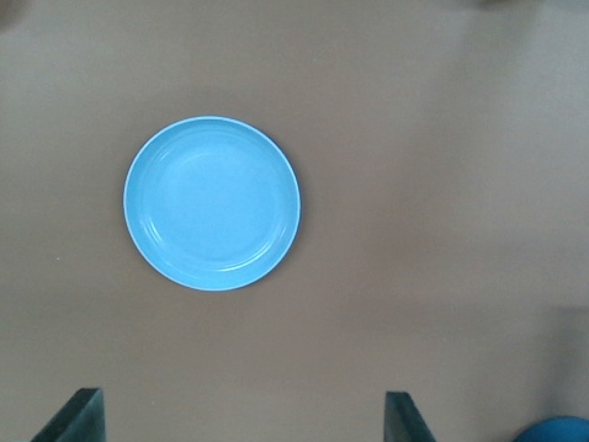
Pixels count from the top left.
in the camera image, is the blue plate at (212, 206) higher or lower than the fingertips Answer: Higher.
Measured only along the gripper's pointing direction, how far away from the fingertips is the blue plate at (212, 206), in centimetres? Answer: 40.1 centimetres.
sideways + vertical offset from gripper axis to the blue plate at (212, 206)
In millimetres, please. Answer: Left by 64 millimetres, up by 41 millimetres.
